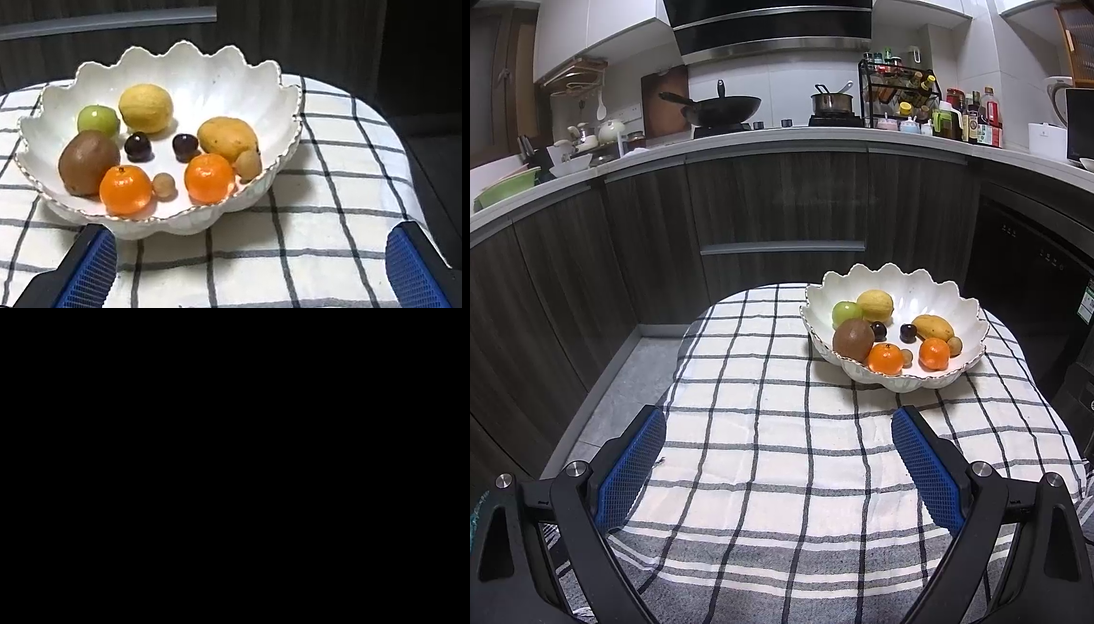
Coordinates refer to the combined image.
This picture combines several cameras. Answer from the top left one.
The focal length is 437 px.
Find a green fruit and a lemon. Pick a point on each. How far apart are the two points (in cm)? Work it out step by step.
Green fruit: pixel (96, 119), depth ≈ 43.7 cm
Lemon: pixel (144, 107), depth ≈ 45.3 cm
Gap across the image ≈ 5.0 cm
Depth gap = 45.3 − 43.7 = 1.6 cm
Distance = √(gap across the image² + depth gap²) = √(5.0² + 1.6²) = 5.2 cm
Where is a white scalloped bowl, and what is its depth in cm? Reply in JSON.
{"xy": [201, 65], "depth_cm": 52.7}
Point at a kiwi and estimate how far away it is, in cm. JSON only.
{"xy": [87, 160], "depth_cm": 38.1}
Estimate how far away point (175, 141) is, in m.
0.44
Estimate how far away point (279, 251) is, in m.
0.35
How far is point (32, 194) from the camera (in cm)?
40.8
